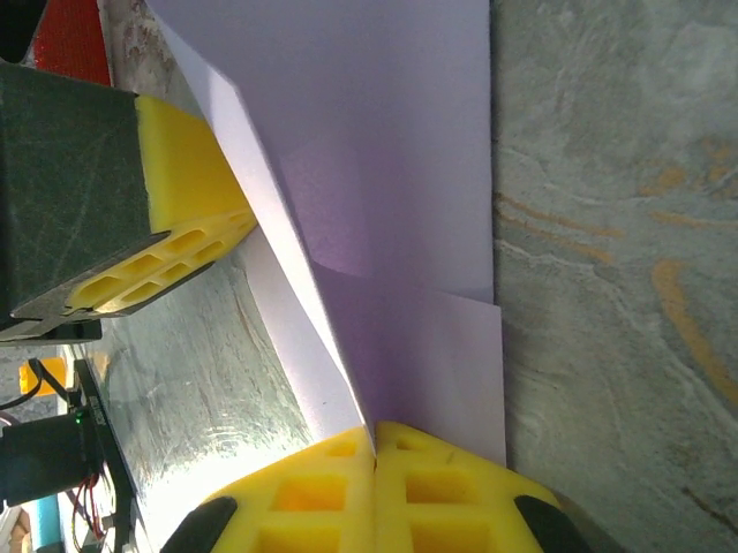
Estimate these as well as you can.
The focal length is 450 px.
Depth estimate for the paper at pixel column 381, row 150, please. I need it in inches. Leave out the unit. 3.2
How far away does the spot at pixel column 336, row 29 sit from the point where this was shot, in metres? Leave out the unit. 0.083
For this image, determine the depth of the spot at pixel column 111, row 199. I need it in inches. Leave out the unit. 4.1
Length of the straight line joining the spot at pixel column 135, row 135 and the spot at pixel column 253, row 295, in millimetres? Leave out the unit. 62
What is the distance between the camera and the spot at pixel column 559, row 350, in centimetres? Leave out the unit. 7.0
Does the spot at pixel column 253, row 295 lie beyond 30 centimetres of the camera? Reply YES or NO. NO
